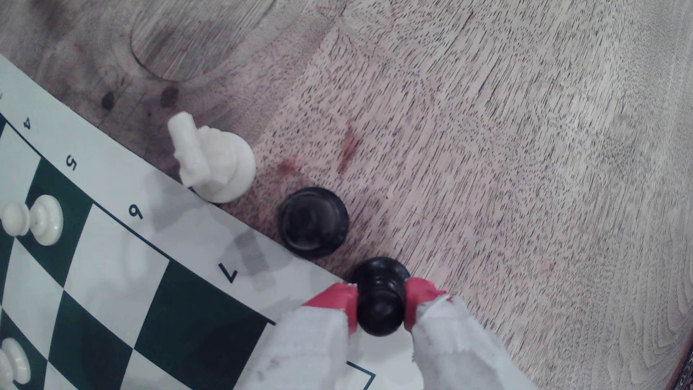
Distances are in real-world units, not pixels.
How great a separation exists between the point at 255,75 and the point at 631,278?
0.153 meters

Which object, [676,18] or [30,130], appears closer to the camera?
[30,130]

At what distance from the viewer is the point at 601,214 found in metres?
0.138

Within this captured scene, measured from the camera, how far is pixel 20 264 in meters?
0.124

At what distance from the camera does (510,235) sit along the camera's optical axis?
135 millimetres

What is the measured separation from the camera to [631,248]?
13.8 cm

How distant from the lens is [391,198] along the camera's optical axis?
13.4 cm

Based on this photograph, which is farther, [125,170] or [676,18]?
[676,18]

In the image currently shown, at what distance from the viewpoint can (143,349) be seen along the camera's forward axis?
12.5 cm

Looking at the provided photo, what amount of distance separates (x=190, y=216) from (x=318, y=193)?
0.047 metres

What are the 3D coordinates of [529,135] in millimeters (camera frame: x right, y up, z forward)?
(55, 23, 138)

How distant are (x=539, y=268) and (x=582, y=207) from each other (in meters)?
0.027

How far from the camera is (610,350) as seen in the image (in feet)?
0.442

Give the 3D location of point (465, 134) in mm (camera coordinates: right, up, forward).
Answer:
(32, 22, 137)

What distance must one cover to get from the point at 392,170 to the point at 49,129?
0.438 feet

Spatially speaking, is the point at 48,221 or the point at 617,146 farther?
the point at 617,146

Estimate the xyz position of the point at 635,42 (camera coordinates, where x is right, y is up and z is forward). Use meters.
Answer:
(0.118, 0.070, 0.145)

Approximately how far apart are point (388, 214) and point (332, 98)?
0.131ft

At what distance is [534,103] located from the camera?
5.48 inches

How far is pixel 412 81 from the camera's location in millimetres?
137

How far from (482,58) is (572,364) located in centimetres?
11.3
